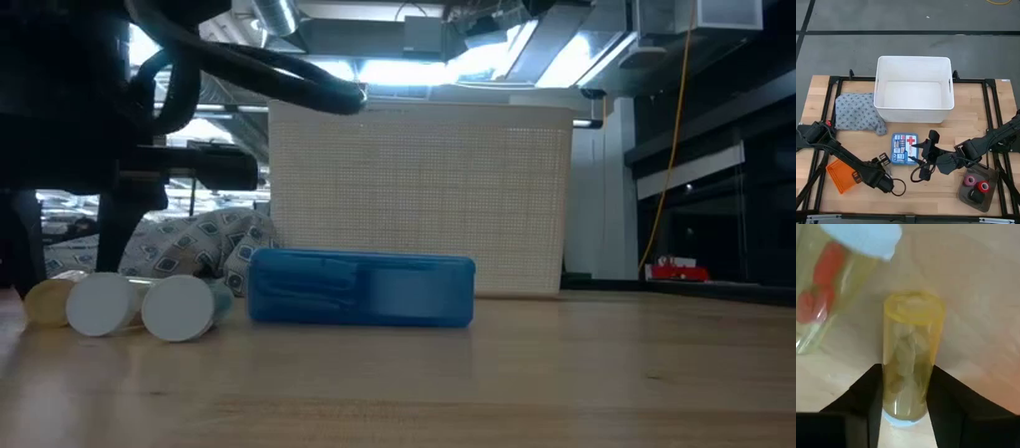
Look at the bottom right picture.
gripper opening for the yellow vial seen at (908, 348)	25 millimeters.
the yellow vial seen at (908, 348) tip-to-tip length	67 millimeters.
